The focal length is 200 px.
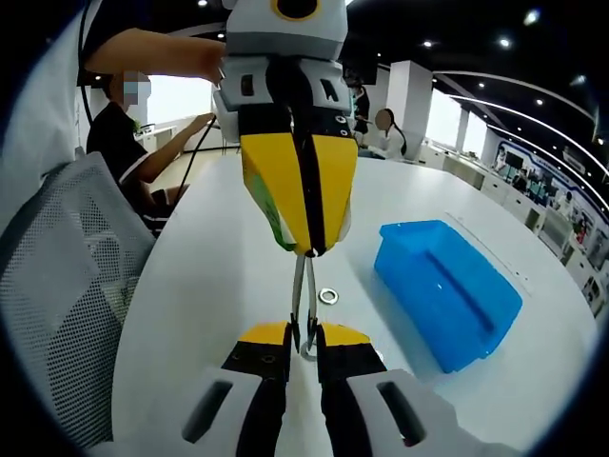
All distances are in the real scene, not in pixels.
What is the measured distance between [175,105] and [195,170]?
83.09 inches

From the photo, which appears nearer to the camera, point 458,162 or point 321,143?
point 321,143

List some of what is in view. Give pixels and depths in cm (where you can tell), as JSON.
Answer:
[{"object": "tweezers", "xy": [306, 276]}, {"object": "washer", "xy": [328, 296], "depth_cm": 18.7}]

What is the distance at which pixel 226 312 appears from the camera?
0.522 ft

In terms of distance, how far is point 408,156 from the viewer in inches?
81.98

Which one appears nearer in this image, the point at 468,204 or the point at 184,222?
the point at 184,222

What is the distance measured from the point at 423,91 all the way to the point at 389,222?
4.523 meters

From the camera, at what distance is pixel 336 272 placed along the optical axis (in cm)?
21.6

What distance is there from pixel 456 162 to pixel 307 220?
11.084ft

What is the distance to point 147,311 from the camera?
139 mm

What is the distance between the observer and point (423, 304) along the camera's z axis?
0.491 ft

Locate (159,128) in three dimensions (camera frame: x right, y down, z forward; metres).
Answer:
(-3.240, -2.335, 3.139)

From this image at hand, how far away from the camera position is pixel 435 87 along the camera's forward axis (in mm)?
3349

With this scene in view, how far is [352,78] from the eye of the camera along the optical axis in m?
1.414

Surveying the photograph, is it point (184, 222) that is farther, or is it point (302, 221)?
point (184, 222)

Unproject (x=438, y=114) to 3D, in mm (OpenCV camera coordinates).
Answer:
(3394, -3035, 3660)

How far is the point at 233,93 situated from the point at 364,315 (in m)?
0.194

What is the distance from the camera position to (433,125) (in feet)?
12.421
